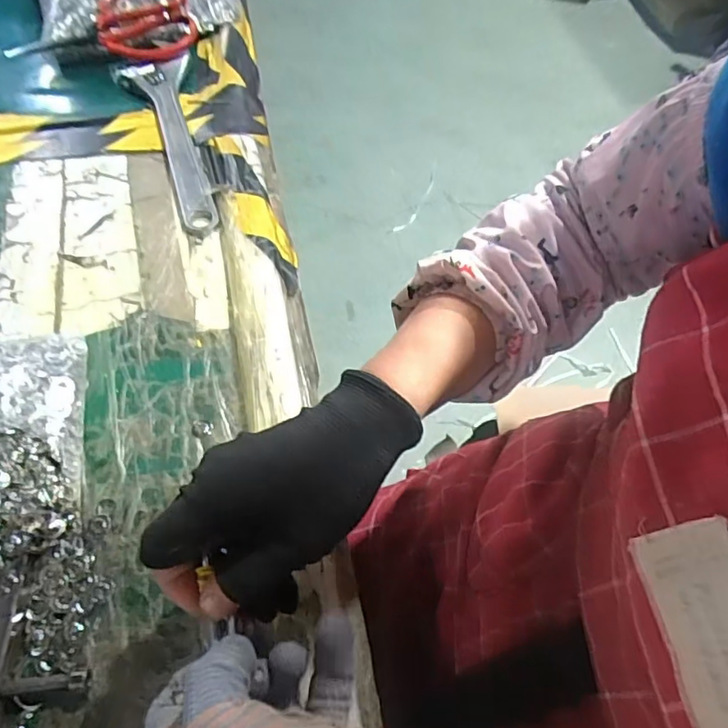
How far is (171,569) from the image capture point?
0.836 ft

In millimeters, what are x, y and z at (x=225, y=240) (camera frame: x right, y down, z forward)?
(-120, -106, 477)

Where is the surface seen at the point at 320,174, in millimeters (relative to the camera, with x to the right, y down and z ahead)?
(-120, -528, 1538)

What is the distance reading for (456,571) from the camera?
385 millimetres

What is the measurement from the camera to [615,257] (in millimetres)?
311

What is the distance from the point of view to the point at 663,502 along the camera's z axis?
0.662 feet

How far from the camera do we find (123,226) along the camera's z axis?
0.49 m

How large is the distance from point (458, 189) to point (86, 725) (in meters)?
1.48

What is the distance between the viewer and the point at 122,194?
510 mm

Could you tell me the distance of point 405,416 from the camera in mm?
262

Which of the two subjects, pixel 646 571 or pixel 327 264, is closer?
pixel 646 571

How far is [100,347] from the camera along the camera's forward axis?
0.42 metres

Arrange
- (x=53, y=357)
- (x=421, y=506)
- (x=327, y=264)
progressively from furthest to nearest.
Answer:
(x=327, y=264), (x=421, y=506), (x=53, y=357)

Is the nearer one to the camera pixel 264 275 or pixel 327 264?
pixel 264 275

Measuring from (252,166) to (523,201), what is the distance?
0.954 feet

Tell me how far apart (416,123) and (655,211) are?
1518mm

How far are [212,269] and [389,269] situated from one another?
3.141ft

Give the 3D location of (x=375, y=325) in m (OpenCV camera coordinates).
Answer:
(0.028, -0.091, 1.317)

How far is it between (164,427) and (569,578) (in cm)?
27.4

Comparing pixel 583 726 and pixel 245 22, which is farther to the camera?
pixel 245 22

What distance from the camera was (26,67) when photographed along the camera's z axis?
0.62 meters

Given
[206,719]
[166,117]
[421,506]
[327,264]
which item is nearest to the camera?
[206,719]

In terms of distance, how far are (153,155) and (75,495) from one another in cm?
34.8
